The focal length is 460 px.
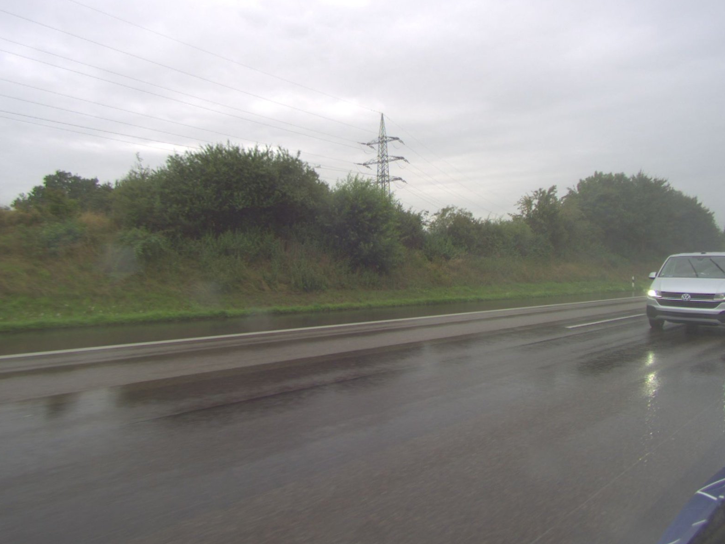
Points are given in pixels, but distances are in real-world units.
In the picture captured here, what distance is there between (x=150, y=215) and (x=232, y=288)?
16.3 feet

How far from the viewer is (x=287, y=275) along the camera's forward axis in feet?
65.8

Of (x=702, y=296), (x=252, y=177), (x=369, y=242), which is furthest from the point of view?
(x=369, y=242)

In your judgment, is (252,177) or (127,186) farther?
(252,177)

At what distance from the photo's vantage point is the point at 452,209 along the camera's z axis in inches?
1300

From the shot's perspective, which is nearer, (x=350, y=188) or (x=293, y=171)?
(x=293, y=171)

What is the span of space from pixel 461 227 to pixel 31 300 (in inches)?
991

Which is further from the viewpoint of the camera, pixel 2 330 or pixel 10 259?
pixel 10 259

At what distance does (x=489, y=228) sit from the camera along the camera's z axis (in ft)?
117

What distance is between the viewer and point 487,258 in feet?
101

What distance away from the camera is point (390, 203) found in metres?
24.7

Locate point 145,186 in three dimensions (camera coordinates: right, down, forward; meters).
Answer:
(-9.59, -3.65, 19.74)

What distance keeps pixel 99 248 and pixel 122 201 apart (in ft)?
9.45

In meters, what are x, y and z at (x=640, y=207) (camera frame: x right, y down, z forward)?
(31.54, -7.05, 53.14)

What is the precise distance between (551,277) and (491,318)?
23004mm

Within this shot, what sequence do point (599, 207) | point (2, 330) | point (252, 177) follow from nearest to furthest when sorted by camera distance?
point (2, 330) < point (252, 177) < point (599, 207)

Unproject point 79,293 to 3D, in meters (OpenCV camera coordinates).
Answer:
(-8.78, 0.63, 13.83)

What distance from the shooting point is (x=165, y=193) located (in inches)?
770

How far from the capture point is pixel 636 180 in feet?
175

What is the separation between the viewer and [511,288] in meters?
28.8

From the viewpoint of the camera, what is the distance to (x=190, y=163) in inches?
788

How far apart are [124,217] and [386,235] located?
12012 mm

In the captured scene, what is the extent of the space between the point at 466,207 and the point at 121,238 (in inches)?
915
